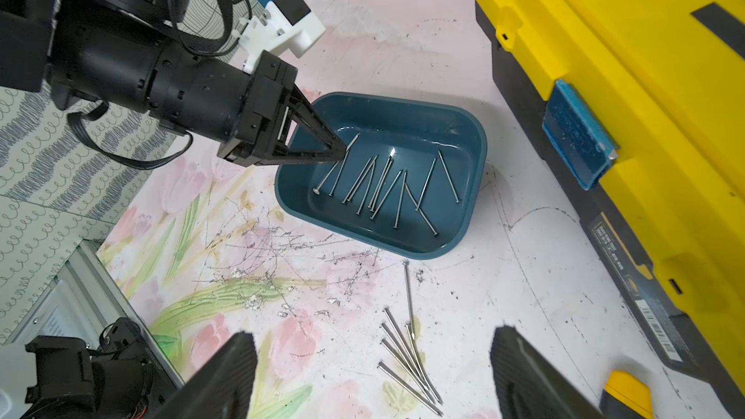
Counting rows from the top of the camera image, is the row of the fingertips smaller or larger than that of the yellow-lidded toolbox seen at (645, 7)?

larger

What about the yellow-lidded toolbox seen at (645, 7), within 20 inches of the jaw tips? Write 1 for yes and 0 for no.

1

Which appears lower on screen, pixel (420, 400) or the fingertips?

pixel (420, 400)

